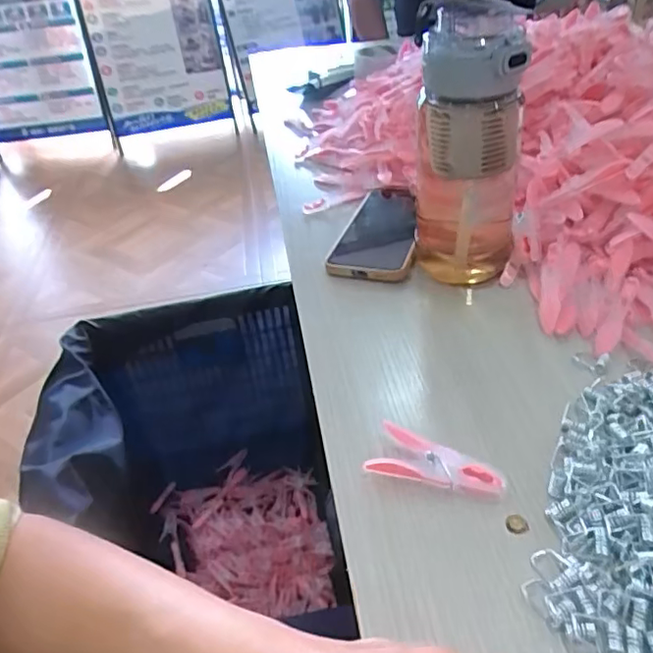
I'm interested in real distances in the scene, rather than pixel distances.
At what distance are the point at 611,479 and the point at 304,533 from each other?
803mm

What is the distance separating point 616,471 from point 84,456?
2.431 feet

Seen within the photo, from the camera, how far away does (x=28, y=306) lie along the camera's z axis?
75.48 inches

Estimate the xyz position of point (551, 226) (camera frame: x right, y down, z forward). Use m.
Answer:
(0.190, -0.085, 0.476)

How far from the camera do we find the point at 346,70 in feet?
2.958

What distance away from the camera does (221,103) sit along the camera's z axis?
263.8 cm

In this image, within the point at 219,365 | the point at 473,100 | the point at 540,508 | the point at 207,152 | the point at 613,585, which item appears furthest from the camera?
the point at 207,152

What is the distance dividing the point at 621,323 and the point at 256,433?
1.025m

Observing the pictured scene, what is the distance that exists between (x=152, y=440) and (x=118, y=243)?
1128 millimetres

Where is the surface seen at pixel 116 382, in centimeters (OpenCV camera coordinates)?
(-42.7, 11.3, 118.4)

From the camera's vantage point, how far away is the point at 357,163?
0.666 m

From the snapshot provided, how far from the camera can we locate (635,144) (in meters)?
0.470

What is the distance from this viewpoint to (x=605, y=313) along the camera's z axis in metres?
0.420

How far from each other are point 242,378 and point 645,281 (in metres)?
0.890

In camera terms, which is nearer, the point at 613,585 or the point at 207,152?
the point at 613,585

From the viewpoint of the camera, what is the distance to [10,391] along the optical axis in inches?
61.74

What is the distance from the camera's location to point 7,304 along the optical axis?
6.349 ft

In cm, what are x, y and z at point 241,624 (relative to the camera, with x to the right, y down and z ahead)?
(-3.9, 13.7, 27.1)

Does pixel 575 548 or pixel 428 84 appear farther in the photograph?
pixel 428 84

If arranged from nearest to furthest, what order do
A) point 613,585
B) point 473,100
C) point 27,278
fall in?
1. point 613,585
2. point 473,100
3. point 27,278

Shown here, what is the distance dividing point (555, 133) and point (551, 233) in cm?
11.0

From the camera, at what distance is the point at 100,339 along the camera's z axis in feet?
3.674

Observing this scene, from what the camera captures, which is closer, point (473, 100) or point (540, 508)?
point (540, 508)
